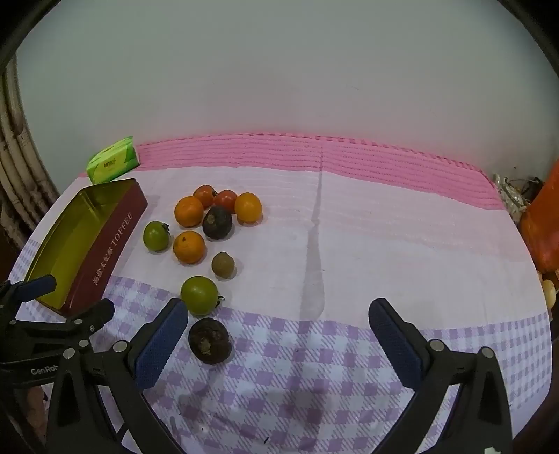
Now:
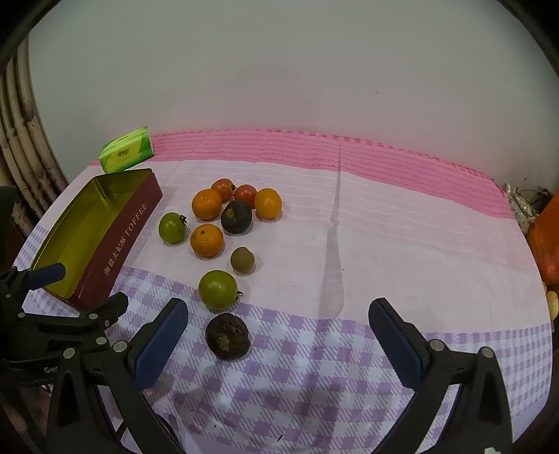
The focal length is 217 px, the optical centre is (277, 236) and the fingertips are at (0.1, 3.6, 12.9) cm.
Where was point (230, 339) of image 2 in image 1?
[210, 343]
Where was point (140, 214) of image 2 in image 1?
[126, 224]
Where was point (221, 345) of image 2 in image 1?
[202, 350]
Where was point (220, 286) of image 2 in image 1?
[200, 291]
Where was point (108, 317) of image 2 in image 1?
[93, 322]
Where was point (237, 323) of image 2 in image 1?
[216, 328]
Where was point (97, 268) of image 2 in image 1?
[86, 278]
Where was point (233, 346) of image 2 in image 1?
[214, 350]
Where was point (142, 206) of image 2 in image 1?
[128, 216]
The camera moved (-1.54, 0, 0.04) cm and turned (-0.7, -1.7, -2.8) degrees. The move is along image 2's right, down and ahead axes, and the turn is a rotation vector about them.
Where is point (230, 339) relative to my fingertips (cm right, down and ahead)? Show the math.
In image 1: (210, 343)
Lens distortion: too large to triangulate
Estimated depth ≈ 15.5 cm
Right of the camera ≈ -3.8 cm
Down from the camera ≈ 8.1 cm
From the fingertips = (right, down, depth) - fingertips = (-3.8, 8.1, 15.5) - (0.1, 3.6, 12.9) = (-3.9, 4.5, 2.6) cm
Between the fingers? no
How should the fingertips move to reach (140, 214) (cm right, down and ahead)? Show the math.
In image 1: (126, 224)
Lens distortion: too large to triangulate
Estimated depth ≈ 26.5 cm
Right of the camera ≈ -19.6 cm
Down from the camera ≈ -3.2 cm
From the fingertips = (right, down, depth) - fingertips = (-19.6, -3.2, 26.5) - (0.1, 3.6, 12.9) = (-19.7, -6.8, 13.6) cm
Between the fingers? no
